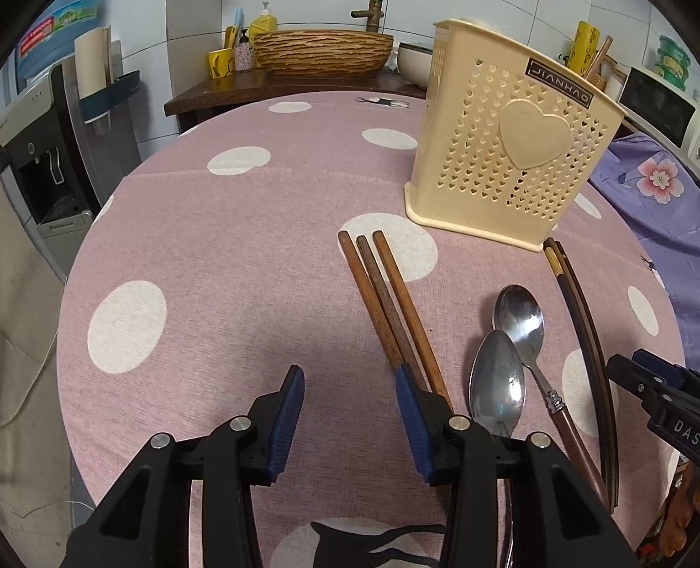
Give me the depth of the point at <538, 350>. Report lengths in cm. 14.1
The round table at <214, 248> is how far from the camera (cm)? 18.0
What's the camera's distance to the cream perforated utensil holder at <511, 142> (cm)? 14.3
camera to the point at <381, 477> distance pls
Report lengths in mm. 103
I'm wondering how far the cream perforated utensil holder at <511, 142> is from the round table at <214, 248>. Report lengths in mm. 213
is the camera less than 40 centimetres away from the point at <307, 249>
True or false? true
